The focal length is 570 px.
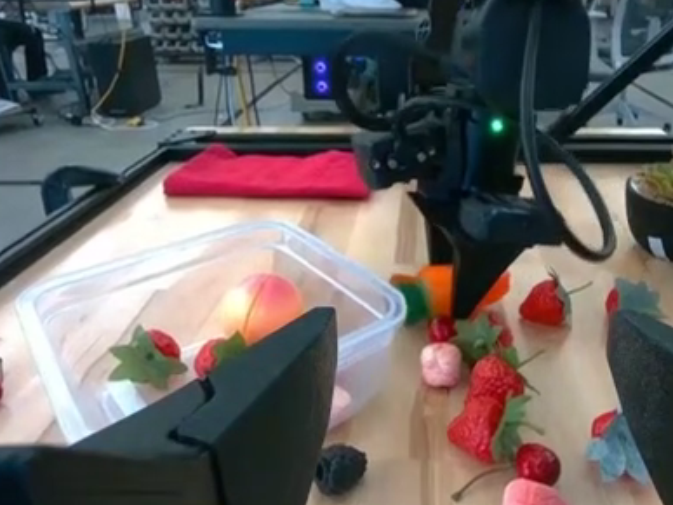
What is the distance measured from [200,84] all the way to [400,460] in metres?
5.257

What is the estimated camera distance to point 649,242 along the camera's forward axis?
0.461m

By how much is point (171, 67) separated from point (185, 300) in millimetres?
5467

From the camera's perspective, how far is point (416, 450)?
0.307 m

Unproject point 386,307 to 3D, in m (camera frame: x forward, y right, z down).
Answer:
(0.324, 0.030, 0.031)

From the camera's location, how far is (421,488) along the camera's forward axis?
28.5cm

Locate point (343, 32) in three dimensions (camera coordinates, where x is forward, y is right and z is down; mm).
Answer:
(1044, 15, -410)

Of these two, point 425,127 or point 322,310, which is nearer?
point 322,310

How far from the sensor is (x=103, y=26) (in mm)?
4824

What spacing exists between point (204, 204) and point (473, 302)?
385 mm

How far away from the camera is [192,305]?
0.428 metres

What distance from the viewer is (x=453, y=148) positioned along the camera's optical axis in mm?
320

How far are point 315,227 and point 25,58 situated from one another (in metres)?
4.812

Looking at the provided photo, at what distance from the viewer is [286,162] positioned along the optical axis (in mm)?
721

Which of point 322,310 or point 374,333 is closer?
point 322,310

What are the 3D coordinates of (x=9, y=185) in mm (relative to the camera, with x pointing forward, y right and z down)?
(3277, -1721, -363)

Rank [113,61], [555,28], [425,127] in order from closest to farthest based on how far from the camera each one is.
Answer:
1. [555,28]
2. [425,127]
3. [113,61]

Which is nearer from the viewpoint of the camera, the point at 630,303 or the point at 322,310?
the point at 322,310

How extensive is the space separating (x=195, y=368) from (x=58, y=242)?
313 millimetres

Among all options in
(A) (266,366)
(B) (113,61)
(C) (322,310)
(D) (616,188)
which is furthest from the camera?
(B) (113,61)

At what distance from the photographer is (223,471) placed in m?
0.064

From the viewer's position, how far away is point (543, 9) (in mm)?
253

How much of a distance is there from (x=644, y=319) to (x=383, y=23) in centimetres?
104.4
